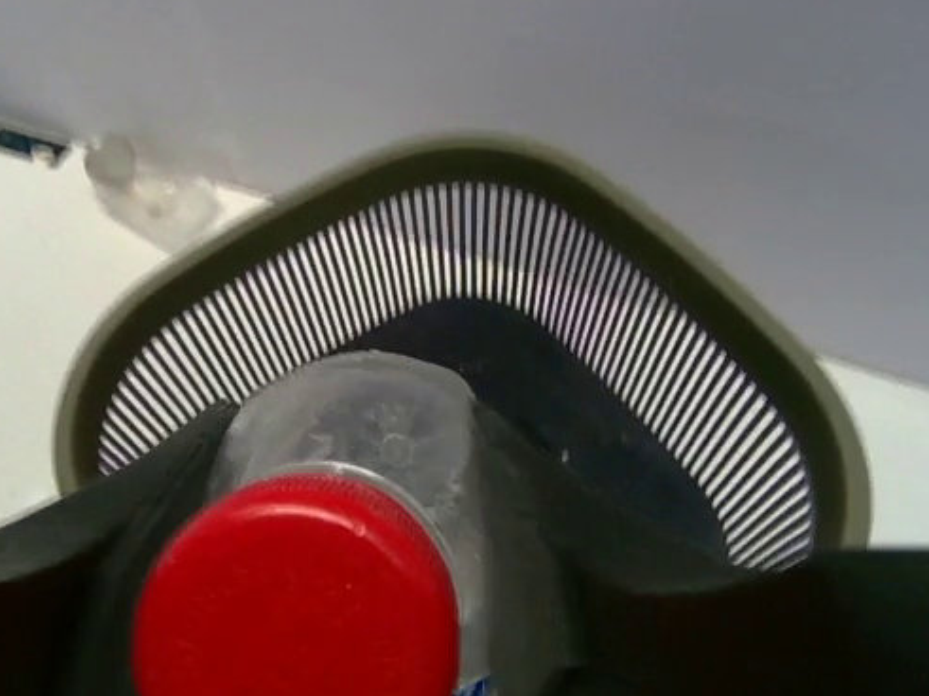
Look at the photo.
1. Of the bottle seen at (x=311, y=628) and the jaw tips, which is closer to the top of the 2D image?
the jaw tips
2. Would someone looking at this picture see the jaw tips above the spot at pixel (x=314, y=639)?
yes
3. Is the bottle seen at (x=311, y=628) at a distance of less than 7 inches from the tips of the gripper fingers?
yes
